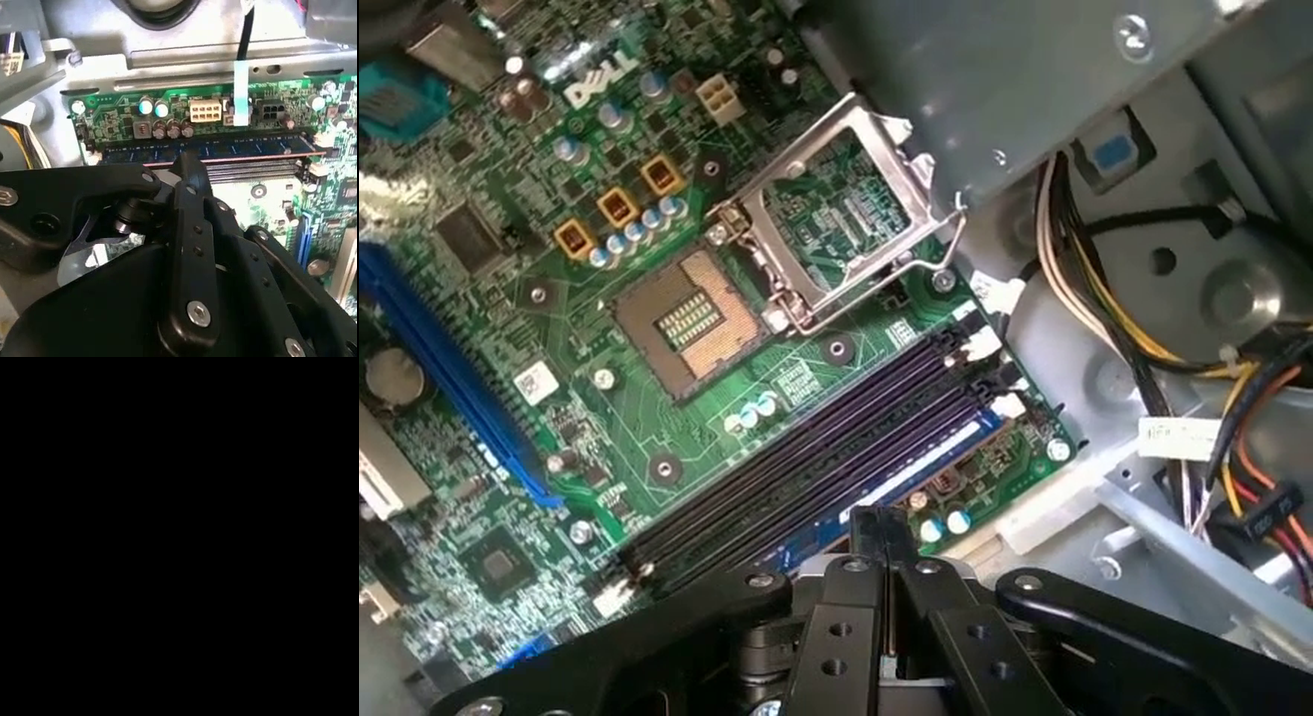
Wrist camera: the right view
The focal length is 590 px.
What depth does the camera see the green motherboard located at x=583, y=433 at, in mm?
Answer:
About 209 millimeters.
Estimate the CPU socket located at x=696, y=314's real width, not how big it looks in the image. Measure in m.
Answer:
About 0.039 meters.
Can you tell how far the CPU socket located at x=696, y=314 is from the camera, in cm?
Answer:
About 20.5 centimeters.
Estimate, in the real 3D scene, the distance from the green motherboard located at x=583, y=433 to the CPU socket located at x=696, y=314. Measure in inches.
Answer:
About 2.3 inches.
